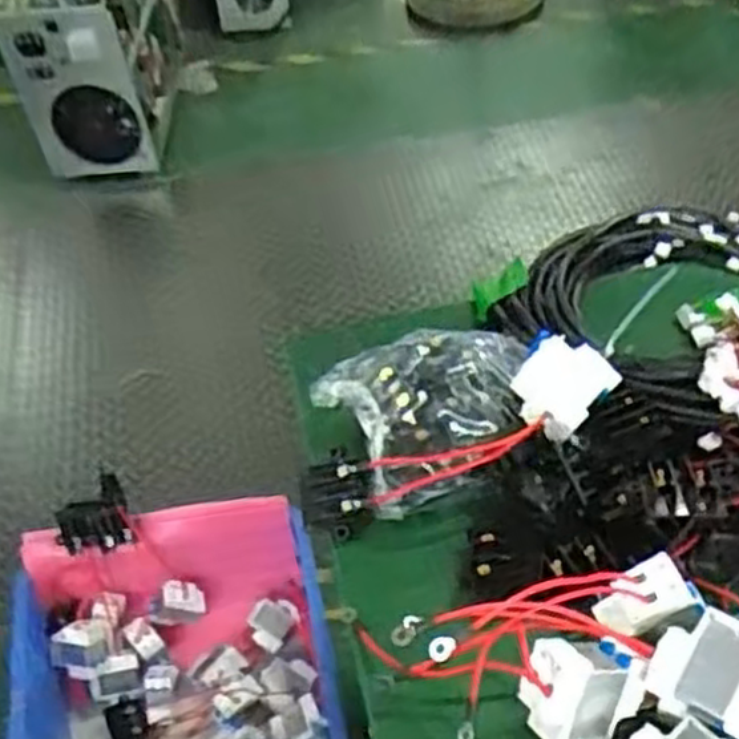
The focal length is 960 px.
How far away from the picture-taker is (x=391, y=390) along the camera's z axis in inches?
32.50

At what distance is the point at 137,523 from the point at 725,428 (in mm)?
914

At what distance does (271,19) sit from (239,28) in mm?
95

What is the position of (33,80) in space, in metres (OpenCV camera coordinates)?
(-0.716, -0.604, 2.287)

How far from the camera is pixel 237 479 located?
72.70 inches

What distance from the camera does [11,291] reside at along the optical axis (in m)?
2.183

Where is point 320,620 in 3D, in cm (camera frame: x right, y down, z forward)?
(-7.2, 37.6, 140.3)

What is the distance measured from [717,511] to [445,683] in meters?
0.242

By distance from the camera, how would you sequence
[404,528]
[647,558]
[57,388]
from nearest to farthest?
[647,558] → [404,528] → [57,388]

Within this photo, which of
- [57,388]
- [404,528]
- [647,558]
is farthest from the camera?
[57,388]

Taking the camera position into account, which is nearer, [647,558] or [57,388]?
[647,558]

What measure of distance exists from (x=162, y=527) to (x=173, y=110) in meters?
1.476

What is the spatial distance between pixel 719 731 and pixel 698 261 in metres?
0.554

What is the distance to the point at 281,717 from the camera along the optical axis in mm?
1298

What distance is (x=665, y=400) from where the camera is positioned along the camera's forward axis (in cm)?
78.5

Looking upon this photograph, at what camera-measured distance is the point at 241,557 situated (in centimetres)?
145.0

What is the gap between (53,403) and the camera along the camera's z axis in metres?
2.049

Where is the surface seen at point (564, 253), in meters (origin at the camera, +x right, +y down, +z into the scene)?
(0.194, -0.110, 0.963)

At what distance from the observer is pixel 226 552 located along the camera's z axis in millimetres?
1444

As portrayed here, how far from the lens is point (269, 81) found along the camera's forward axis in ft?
8.492

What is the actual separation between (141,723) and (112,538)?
0.276 m
